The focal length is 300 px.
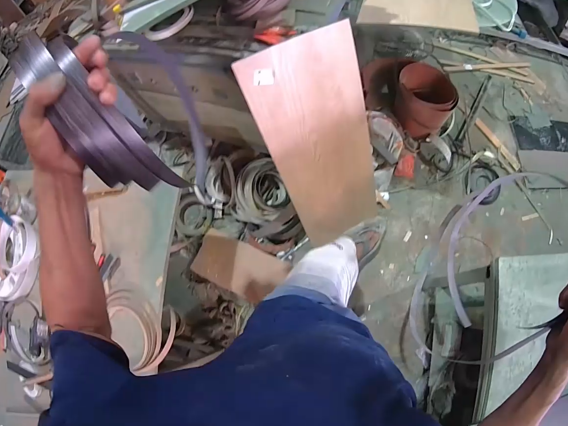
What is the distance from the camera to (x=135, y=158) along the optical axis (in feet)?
1.06

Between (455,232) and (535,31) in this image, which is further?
(535,31)

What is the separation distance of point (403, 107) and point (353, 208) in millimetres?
655

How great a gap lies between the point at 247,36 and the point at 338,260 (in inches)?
27.44

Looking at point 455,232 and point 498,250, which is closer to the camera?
point 455,232

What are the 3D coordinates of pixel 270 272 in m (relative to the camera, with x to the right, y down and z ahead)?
(-0.059, 0.254, 1.277)

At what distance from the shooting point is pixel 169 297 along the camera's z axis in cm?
144.5

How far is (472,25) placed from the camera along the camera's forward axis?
0.58 m

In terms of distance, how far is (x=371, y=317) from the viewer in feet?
4.24

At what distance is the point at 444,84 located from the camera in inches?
47.54

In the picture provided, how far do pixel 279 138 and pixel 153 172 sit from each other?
60.1 centimetres

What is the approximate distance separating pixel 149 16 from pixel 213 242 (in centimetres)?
103.3

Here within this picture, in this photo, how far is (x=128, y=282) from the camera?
2.615 feet

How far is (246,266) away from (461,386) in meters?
1.03

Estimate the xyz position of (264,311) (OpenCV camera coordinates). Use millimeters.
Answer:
(-39, 196, 583)

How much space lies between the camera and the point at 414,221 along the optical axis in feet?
4.59

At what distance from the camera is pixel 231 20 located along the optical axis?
2.708 feet

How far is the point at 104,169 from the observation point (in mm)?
308

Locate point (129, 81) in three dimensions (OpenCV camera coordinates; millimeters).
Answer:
(-744, -607, 1205)

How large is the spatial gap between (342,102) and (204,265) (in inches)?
37.59
